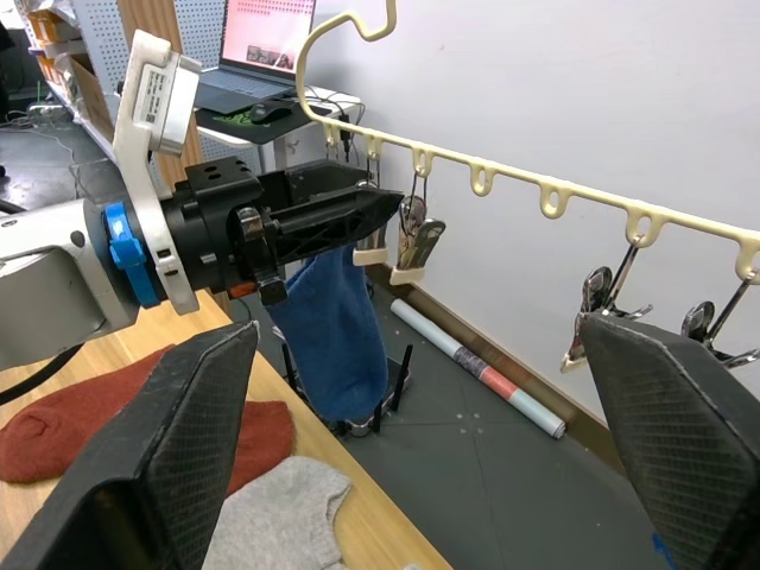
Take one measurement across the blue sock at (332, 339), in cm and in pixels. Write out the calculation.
Physical size ≈ 6.7 cm
Edge pixels: (293, 357), (375, 320)
Size in the image = √((375 - 293)² + (357 - 320)²) = 90 px
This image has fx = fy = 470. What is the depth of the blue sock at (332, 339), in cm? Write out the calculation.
Depth = focal length × physical size / size in the image = 470 × 6.7 / 90 = 35.0 cm
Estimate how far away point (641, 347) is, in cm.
8.2
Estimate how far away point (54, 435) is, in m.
0.351
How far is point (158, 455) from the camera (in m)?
0.061
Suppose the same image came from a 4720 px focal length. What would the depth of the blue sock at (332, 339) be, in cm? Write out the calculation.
Depth = focal length × physical size / size in the image = 4720 × 6.7 / 90 = 351.4 cm
